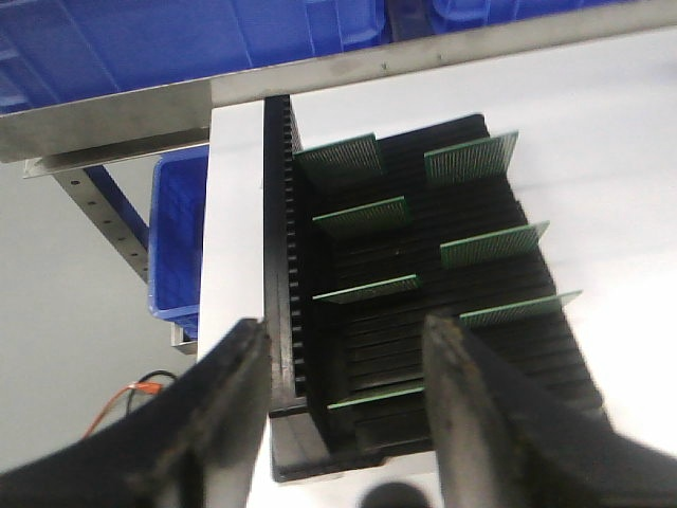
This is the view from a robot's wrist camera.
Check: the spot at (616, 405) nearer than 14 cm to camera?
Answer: nope
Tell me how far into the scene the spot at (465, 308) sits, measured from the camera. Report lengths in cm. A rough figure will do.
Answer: Close to 34 cm.
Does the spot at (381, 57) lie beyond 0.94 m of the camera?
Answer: nope
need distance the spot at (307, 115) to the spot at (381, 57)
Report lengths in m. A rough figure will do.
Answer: Roughly 0.09 m.
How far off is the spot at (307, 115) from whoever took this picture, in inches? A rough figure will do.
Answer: Around 21 in.
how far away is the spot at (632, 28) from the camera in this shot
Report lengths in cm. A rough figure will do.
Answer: 52 cm or so.
